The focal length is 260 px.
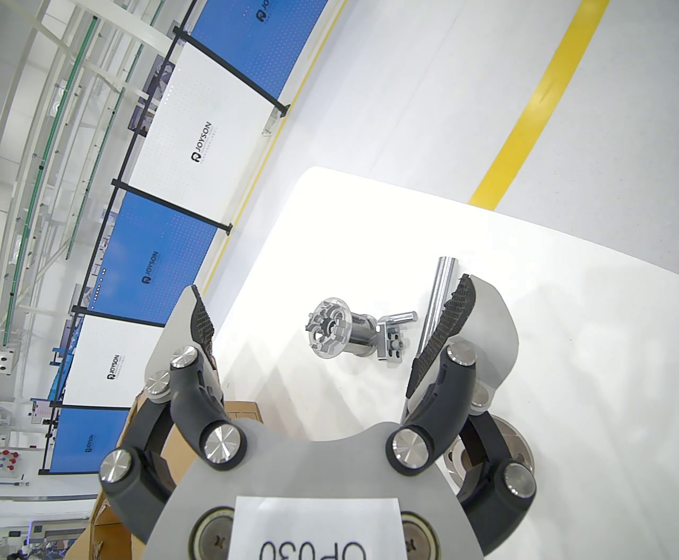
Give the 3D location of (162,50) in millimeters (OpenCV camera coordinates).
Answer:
(-1461, -1975, 2142)

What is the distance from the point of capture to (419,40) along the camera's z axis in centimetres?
132.7

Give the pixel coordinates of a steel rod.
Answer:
(442,283)

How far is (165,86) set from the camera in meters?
2.201

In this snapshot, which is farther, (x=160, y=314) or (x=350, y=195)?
(x=160, y=314)

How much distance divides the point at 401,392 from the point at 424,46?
175.0 cm

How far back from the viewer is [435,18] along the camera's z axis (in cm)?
127.6

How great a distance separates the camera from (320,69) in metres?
2.222

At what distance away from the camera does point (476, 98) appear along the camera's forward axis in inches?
37.81

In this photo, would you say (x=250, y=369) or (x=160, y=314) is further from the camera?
(x=160, y=314)

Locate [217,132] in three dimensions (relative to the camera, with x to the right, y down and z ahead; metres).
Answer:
(-1.041, -1.324, 2.410)

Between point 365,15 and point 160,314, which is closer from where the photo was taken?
point 365,15

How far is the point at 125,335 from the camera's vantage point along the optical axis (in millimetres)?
2851

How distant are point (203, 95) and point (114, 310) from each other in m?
2.369

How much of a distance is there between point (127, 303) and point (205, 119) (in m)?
2.078

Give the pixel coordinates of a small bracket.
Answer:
[394,342]

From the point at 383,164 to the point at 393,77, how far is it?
1.991 ft

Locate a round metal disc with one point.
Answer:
(512, 440)

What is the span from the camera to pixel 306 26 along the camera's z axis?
7.629 ft

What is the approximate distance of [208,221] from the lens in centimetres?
271.6
